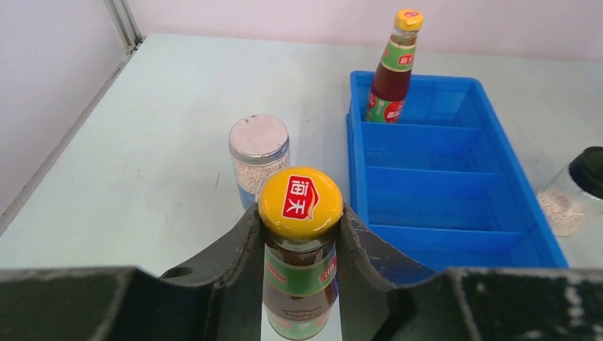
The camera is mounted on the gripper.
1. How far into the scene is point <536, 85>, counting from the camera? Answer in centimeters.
61.8 cm
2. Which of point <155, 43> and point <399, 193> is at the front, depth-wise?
point <399, 193>
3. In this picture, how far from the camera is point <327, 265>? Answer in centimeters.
13.5 cm
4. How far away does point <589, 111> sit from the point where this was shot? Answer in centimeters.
57.2 cm
